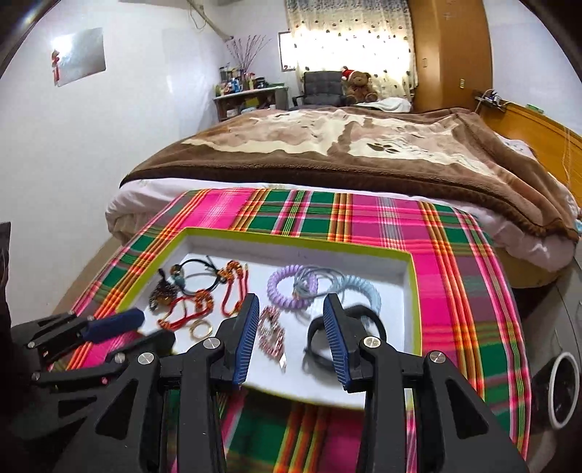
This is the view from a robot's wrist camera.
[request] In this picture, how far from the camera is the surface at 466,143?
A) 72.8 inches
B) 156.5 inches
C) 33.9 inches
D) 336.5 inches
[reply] C) 33.9 inches
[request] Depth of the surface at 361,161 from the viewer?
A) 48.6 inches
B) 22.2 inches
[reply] B) 22.2 inches
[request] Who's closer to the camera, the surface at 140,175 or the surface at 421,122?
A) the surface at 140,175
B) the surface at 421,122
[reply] A) the surface at 140,175
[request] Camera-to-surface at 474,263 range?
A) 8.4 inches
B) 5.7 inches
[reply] A) 8.4 inches
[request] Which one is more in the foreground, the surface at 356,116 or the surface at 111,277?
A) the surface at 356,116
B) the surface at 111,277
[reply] B) the surface at 111,277
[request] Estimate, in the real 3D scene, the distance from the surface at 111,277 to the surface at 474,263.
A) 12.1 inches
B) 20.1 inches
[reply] B) 20.1 inches
